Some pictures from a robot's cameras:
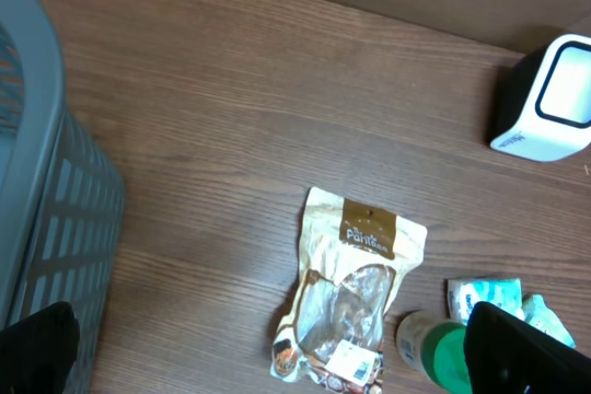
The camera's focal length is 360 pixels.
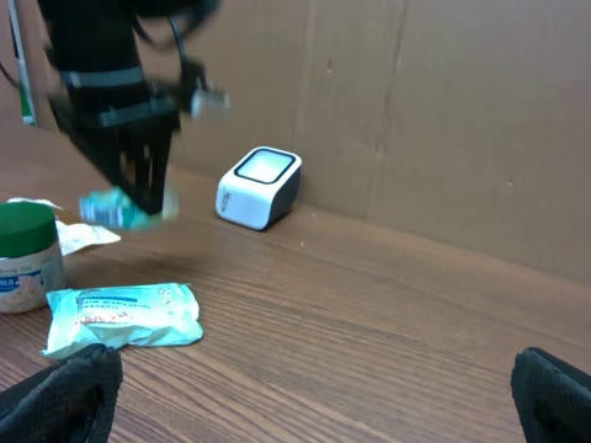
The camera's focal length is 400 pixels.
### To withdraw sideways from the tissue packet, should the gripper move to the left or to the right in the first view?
left

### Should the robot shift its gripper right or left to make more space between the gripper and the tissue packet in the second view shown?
right

